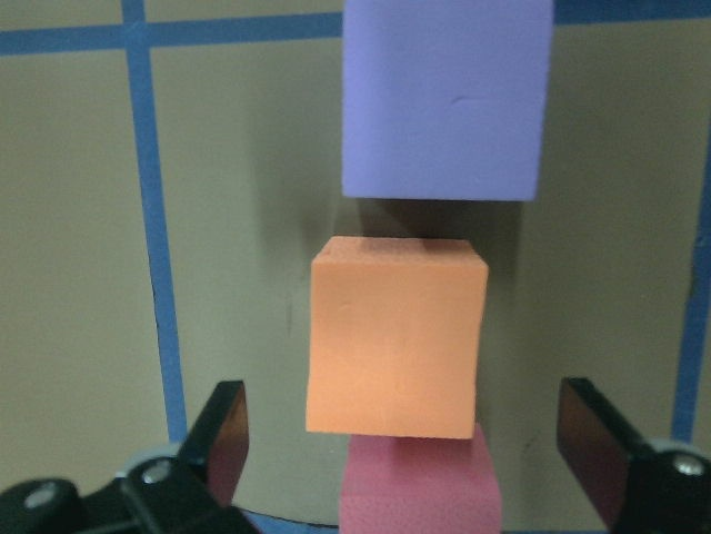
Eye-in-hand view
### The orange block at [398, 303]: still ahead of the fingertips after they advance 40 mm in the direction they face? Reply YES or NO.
NO.

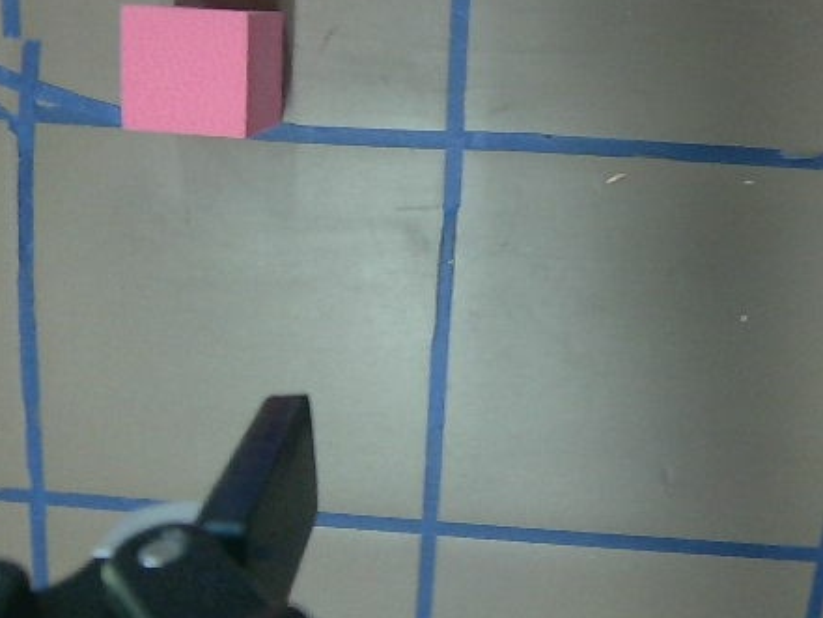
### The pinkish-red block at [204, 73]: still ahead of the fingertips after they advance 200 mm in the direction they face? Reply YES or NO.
YES.

